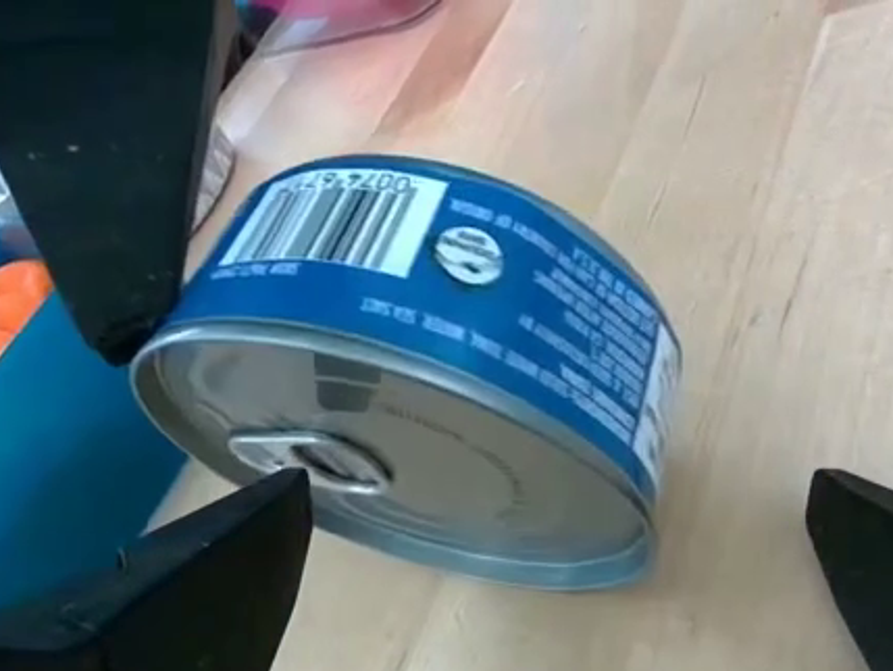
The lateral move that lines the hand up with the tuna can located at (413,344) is 1.8cm to the left.
